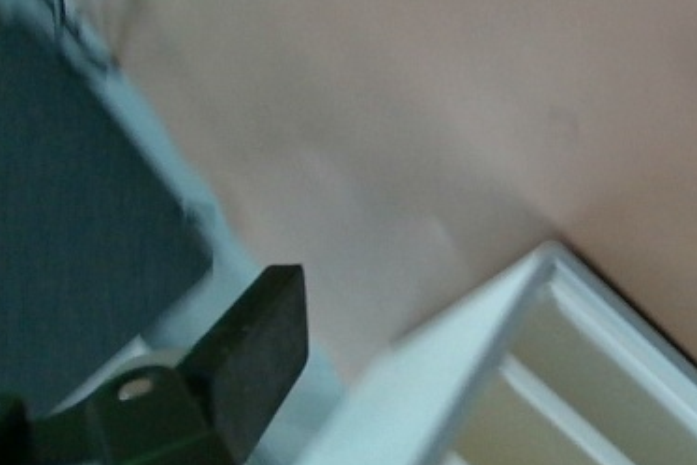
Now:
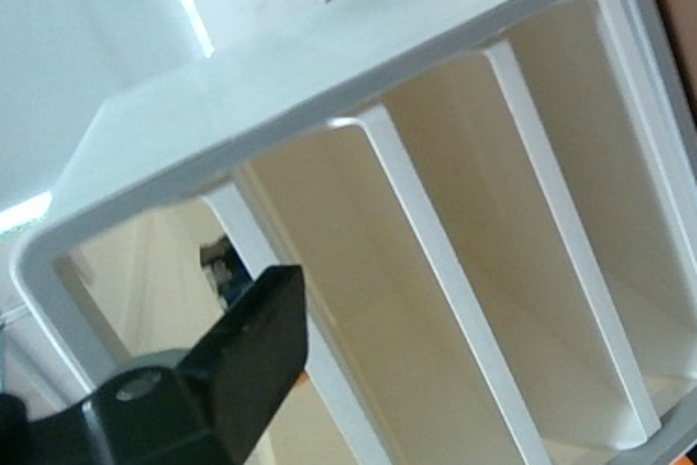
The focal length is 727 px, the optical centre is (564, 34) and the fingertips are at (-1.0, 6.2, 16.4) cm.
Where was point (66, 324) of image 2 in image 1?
out of view
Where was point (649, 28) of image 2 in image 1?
[595, 288]
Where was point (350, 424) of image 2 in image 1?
out of view
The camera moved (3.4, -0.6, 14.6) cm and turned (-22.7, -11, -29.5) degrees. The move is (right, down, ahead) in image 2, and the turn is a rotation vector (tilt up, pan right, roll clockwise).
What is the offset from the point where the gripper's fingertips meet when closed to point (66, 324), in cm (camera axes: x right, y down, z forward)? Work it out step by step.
In image 1: out of view, so can't triangulate
Depth ~ 26.5 cm
Right of the camera ~ -18.4 cm
Down from the camera ~ 10.7 cm
Offset = (right, down, depth) - fingertips = (-18.4, 10.7, 26.5) - (-1.0, 6.2, 16.4) = (-17.4, 4.5, 10.1) cm
Is that point where the fingertips would close? no
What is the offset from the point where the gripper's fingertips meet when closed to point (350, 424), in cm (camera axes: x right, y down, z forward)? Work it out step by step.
In image 1: out of view, so can't triangulate
Depth ~ 32.7 cm
Right of the camera ~ -9.7 cm
Down from the camera ~ 17.8 cm
Offset = (right, down, depth) - fingertips = (-9.7, 17.8, 32.7) - (-1.0, 6.2, 16.4) = (-8.7, 11.6, 16.3) cm
Is that point where the fingertips would close? no
